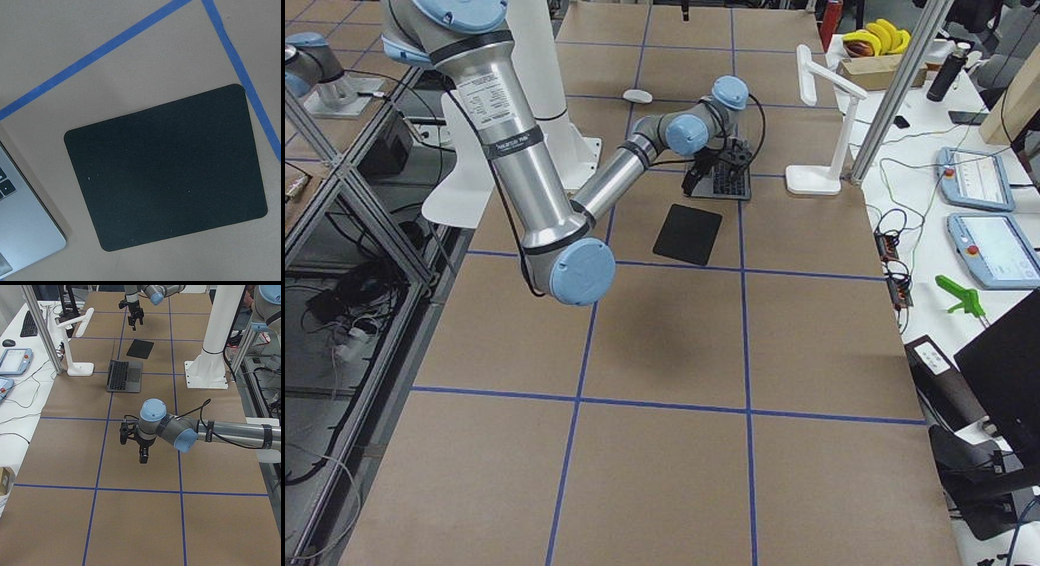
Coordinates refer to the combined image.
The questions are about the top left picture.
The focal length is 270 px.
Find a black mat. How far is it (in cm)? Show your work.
Location: (169, 167)
Endpoints: (82, 192), (256, 148)
Size in pixels = sqrt((256 - 82)^2 + (192 - 148)^2) = 179 px
Actual size: about 20.8 cm
Distance from the camera = focal length * actual size / size in pixels = 270 * 20.8 / 179 = 31.4 cm
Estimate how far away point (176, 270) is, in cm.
34.8
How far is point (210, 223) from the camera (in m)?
0.329
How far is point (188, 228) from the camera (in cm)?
33.2
